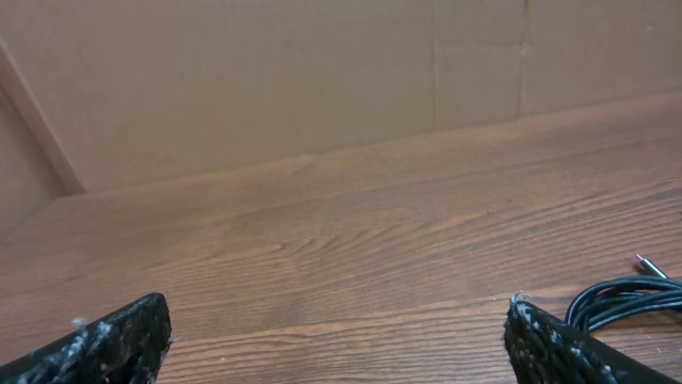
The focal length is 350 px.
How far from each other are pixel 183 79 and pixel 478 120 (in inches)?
19.78

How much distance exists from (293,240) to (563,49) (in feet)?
1.727

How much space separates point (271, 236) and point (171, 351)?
163 millimetres

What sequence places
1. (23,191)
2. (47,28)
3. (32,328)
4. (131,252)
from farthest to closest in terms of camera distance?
1. (23,191)
2. (47,28)
3. (131,252)
4. (32,328)

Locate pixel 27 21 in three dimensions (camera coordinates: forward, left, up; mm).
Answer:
(514, 470, 255)

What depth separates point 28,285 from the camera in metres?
0.428

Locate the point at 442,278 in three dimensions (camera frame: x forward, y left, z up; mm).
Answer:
(319, -93, -80)

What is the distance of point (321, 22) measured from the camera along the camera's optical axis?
20.69 inches

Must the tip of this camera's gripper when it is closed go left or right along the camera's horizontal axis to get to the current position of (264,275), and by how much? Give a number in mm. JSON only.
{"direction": "left", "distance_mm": 81}

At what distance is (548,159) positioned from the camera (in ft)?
1.519

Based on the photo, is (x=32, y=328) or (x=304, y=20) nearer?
(x=32, y=328)

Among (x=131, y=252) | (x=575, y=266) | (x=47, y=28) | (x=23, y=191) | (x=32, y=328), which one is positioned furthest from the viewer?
(x=23, y=191)

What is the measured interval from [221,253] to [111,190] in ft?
1.234

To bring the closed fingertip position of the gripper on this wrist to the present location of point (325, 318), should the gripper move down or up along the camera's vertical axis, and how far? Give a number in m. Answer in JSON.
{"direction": "down", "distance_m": 0.077}

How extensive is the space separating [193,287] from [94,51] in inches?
16.83

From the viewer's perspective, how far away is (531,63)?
22.21 inches

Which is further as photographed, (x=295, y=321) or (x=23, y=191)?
(x=23, y=191)

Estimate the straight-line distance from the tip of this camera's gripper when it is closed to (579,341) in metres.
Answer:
0.055

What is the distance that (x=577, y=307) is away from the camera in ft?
0.818

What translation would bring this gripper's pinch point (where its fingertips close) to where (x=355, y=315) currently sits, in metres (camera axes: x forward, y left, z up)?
(0.205, -0.012, -0.073)

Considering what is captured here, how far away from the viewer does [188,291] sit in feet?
1.198

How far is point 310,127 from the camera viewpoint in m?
0.603

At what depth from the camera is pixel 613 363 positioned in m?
0.061

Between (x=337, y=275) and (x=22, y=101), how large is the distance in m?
0.618

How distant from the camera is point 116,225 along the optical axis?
52.2 cm

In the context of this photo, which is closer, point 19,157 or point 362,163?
point 362,163

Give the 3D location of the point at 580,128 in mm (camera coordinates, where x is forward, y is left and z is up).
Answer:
(525, -364, 98)
